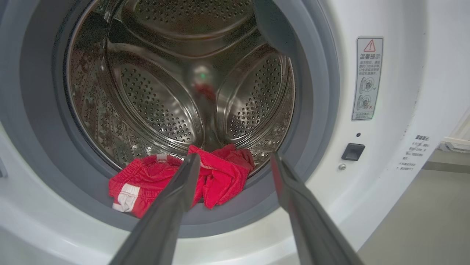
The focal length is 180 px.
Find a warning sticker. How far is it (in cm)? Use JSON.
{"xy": [369, 44], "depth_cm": 15.0}
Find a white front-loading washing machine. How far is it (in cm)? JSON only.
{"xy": [382, 101], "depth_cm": 17.5}
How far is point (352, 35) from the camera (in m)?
0.146
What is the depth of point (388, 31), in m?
0.144
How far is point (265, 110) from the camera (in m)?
0.499
